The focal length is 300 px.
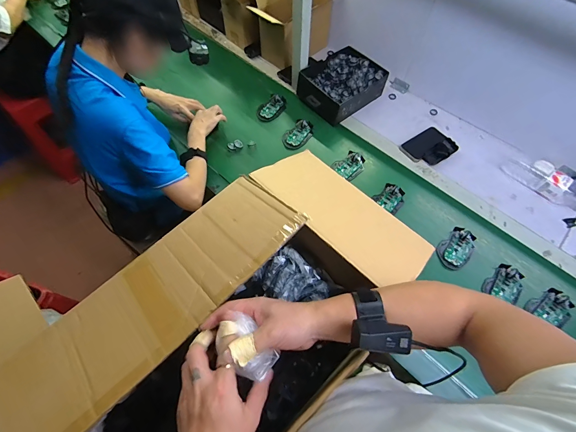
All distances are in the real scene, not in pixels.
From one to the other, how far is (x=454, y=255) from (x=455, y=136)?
404mm

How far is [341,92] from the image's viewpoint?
0.98m

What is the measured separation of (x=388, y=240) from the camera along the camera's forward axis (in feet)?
1.81

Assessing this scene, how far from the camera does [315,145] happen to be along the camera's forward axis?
3.103 feet

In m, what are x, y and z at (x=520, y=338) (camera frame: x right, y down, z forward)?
(0.257, 0.136, 0.334)

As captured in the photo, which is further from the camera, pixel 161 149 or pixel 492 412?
pixel 161 149

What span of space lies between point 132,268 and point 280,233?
244 mm

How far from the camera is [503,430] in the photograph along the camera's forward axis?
23.1 centimetres

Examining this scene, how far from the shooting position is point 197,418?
1.081 ft

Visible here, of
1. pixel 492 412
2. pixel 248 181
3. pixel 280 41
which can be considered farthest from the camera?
pixel 280 41

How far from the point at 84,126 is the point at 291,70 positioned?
25.01 inches

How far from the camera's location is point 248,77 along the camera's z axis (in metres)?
1.06

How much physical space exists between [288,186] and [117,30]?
19.64 inches

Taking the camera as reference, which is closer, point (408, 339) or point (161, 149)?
point (408, 339)

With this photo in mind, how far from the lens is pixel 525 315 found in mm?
350

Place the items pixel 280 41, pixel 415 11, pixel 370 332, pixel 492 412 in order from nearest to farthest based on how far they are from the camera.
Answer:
pixel 492 412 → pixel 370 332 → pixel 415 11 → pixel 280 41

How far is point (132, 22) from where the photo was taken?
0.64m

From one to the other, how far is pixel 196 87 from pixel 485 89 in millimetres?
909

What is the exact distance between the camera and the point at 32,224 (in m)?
1.80

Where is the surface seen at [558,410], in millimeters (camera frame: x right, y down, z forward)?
(201, 144, 224)

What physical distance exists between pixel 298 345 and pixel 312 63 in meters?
0.91

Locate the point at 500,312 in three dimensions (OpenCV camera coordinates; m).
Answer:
(0.254, 0.116, 0.361)

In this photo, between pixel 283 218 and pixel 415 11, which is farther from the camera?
pixel 415 11
